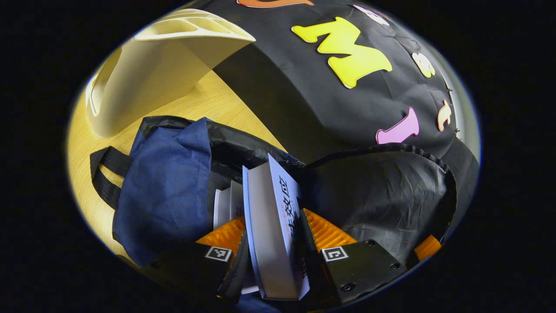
**Which is more close to camera, the wooden table near [208, 104] or the pale book near [273, 218]?
1: the wooden table
2: the pale book**
2

**please estimate depth for pixel [253, 225]
1: 10.5 centimeters
2: 5.8 centimeters**
1

**Could you work out the distance between the wooden table near [208, 104] and the pale book near [273, 218]?
1: 72.7 centimeters
2: 34.4 centimeters
3: 16.3 centimeters
4: 7.7 centimeters**
2

**For pixel [278, 178] and pixel [205, 81], which is farther from the camera?
1: pixel [278, 178]
2: pixel [205, 81]**
2

**By what amount is pixel [212, 76] deeper than pixel [294, 238]?
1: 47.8 centimeters
2: 25.7 centimeters
3: 89.1 centimeters**
2

